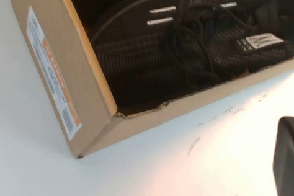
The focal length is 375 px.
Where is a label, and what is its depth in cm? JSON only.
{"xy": [53, 73], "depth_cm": 30.5}
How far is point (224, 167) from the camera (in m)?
0.40
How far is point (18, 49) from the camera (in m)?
0.36
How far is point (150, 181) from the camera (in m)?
0.36
